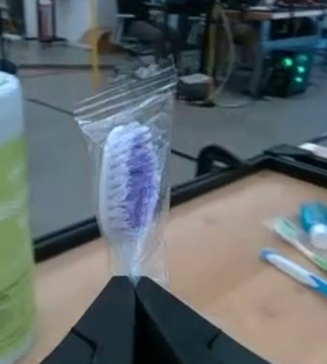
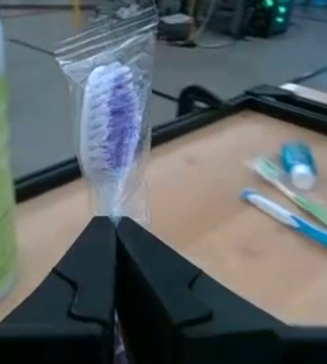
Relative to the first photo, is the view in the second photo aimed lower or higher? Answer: lower
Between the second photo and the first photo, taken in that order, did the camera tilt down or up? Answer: up
